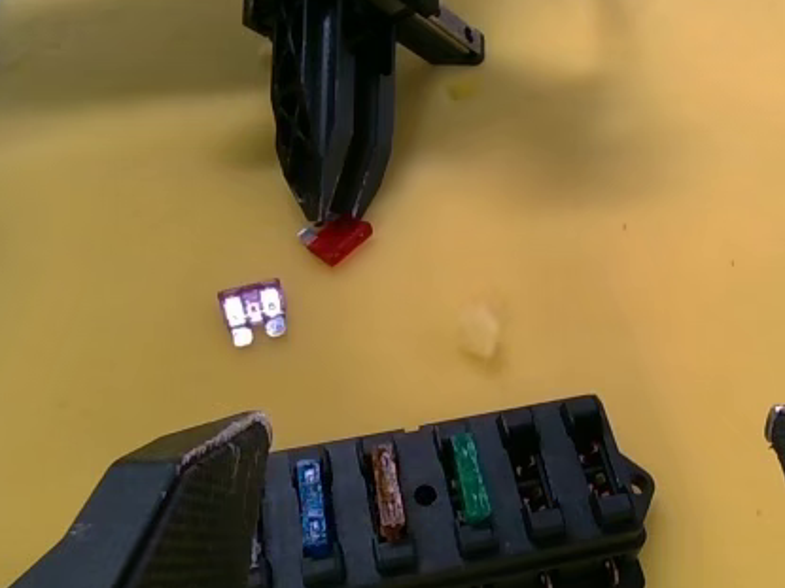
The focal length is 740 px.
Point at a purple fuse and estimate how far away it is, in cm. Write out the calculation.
Pixel: (254, 305)
Opposite edges: (225, 321), (285, 304)
Span in the image = sqrt((285 - 225)^2 + (321 - 304)^2) = 62 px
Physical span ≈ 1.8 cm
Distance from the camera = focal length * physical span / span in the image = 740 * 1.8 / 62 = 21.5 cm
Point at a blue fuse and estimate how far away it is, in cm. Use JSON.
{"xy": [309, 477], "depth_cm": 15.7}
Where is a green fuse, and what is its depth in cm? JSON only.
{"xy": [477, 505], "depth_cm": 15.4}
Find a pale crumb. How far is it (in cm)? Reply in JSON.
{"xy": [477, 324], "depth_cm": 22.0}
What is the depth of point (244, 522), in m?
0.09
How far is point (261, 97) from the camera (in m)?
0.27
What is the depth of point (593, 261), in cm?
23.4
